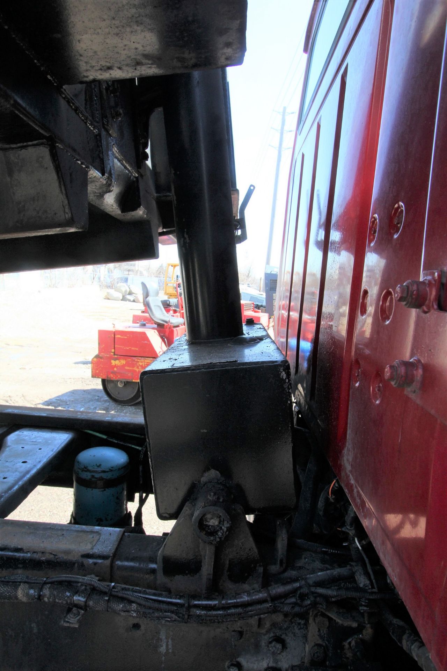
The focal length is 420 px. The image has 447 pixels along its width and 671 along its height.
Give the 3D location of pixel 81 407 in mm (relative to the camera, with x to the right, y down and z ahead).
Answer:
(-2460, 1243, 7359)

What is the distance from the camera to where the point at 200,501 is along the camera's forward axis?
1241 millimetres

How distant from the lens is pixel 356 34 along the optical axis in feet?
4.57

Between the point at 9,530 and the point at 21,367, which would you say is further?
the point at 21,367

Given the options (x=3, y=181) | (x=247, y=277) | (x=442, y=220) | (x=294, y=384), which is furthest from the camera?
(x=247, y=277)

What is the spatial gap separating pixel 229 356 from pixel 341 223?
567mm

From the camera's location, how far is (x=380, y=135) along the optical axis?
1.06 meters

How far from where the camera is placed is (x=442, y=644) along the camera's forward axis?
0.64m

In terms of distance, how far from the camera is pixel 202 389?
126cm

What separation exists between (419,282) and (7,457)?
2193 mm

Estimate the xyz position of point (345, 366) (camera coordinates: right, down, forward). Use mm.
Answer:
(349, 87, 1215)

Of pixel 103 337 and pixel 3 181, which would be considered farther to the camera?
pixel 103 337

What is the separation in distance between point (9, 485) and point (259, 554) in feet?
3.89

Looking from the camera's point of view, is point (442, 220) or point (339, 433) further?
point (339, 433)

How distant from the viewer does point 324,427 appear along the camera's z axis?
1491 millimetres

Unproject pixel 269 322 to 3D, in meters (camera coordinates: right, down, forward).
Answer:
(1.03, -0.30, 9.59)

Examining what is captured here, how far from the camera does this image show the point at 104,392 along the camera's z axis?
7785mm

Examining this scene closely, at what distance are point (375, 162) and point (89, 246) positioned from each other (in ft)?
5.18

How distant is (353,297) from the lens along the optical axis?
3.87 feet

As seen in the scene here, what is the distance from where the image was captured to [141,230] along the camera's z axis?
2.18 meters

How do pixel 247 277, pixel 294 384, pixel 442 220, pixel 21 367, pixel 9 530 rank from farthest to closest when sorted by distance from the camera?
pixel 247 277, pixel 21 367, pixel 294 384, pixel 9 530, pixel 442 220

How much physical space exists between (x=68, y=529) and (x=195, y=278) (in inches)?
41.8

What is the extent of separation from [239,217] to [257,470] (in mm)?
1595
